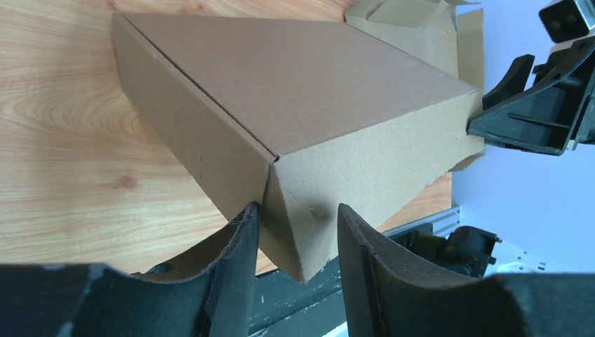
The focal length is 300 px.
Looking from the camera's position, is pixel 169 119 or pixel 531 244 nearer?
pixel 169 119

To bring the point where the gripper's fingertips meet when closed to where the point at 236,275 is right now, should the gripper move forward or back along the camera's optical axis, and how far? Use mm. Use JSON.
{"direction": "back", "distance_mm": 78}

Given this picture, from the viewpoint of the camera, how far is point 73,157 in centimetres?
22.3

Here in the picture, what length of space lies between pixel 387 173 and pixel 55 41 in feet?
0.812

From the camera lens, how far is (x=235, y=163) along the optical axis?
14.3cm

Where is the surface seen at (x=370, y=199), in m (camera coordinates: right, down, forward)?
(0.039, 0.016, 0.175)

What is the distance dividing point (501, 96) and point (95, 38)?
37.9 cm

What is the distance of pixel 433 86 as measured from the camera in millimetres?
247

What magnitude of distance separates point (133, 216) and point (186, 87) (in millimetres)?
150

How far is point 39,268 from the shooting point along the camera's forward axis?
3.3 cm

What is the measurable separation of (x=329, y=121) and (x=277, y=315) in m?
0.295

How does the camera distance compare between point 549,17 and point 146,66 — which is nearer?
point 146,66

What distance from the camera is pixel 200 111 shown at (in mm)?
153

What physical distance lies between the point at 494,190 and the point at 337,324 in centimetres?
58.0

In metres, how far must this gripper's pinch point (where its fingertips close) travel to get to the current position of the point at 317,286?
0.307

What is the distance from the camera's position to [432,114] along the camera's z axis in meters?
0.216

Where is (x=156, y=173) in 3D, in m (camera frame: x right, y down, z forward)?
(-0.129, 0.001, 0.266)

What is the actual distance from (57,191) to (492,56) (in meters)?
0.911

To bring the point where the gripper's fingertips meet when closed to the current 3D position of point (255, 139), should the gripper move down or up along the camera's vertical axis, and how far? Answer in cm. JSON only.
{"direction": "up", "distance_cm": 3.1}

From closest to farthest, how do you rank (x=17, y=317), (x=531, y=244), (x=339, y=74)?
(x=17, y=317)
(x=339, y=74)
(x=531, y=244)

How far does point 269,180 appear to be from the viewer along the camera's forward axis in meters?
0.126

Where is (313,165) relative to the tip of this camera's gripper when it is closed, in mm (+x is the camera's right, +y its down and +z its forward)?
(6, -20, -12)

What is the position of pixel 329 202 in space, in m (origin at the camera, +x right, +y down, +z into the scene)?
(0.013, 0.015, 0.148)

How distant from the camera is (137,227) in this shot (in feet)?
0.843

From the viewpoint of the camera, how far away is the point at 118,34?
0.218 metres

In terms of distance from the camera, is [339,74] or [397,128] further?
[339,74]

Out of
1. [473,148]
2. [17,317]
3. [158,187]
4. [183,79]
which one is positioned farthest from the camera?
[473,148]
